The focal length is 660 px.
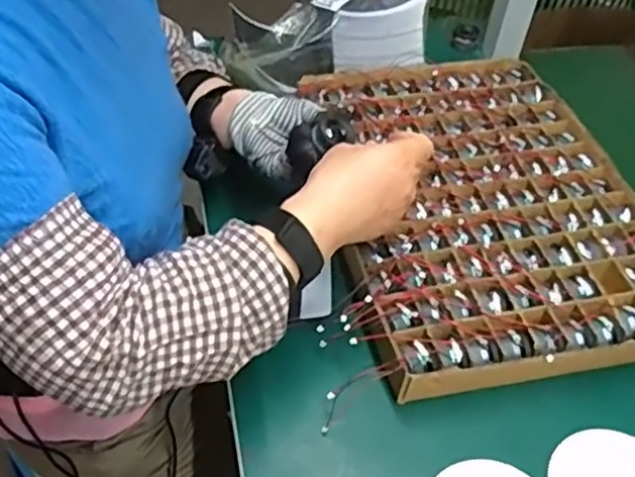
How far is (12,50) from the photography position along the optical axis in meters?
0.419

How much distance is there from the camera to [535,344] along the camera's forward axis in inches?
21.10

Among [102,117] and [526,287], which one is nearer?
[102,117]

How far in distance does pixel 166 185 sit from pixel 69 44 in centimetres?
14.5

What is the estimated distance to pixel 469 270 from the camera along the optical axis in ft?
1.941

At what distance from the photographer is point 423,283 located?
575 mm

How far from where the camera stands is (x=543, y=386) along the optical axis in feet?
1.803

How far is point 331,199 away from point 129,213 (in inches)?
6.44

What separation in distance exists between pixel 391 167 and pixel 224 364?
0.635 feet

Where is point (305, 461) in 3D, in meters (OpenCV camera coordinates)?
(-0.009, 0.174, 0.501)

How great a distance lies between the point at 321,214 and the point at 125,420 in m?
0.318

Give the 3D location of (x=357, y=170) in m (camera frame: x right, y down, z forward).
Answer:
(0.030, -0.050, 0.501)

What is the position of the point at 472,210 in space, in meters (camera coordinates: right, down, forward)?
(0.149, -0.025, 0.647)

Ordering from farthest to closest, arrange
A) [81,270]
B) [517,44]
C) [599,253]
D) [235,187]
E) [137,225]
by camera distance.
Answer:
1. [517,44]
2. [235,187]
3. [599,253]
4. [137,225]
5. [81,270]

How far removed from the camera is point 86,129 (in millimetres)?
482

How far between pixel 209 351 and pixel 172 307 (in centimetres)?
4.1

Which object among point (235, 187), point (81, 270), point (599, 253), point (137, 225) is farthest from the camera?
point (235, 187)

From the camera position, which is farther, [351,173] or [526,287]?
[526,287]

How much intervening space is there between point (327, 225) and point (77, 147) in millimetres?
185

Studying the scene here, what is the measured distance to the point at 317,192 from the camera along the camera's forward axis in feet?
1.623

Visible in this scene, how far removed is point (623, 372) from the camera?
0.562m

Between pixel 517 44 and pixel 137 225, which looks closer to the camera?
pixel 137 225

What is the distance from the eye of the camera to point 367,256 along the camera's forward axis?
1.934ft
